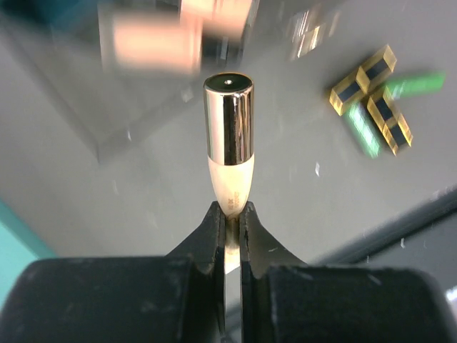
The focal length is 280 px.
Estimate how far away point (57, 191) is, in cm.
33.3
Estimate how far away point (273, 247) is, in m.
0.086
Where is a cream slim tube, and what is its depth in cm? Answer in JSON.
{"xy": [229, 91], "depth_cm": 9.0}
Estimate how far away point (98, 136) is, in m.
0.319
